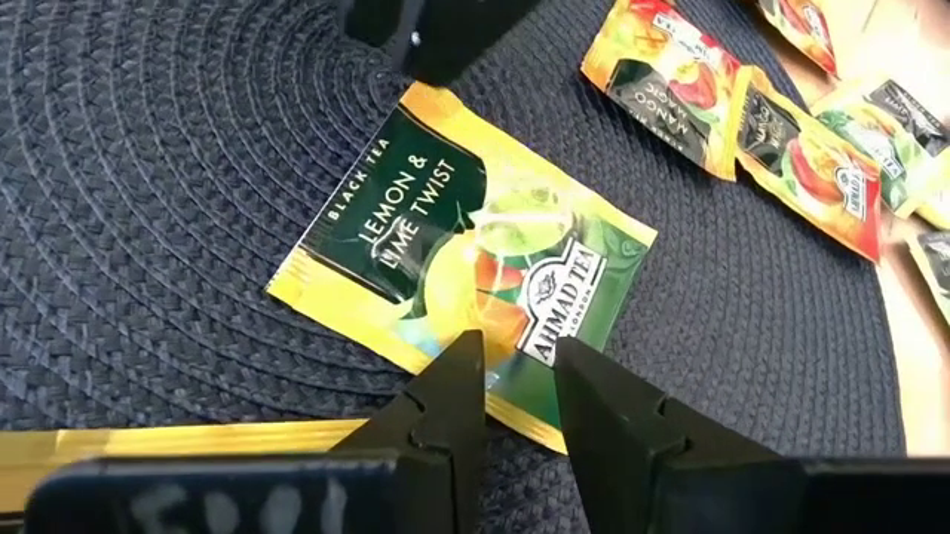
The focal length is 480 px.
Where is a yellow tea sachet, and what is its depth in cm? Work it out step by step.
Position in the image: (460, 242)
Endpoints: (342, 184), (609, 330)
Size in pixels = √((609 − 342)² + (330 − 184)²) = 304 px
True size ≈ 7.4 cm
Depth = focal length × true size ÷ size in pixels = 480 × 7.4 ÷ 304 = 11.7 cm
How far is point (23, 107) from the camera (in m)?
0.09
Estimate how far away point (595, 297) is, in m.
0.12
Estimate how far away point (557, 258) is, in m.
0.12
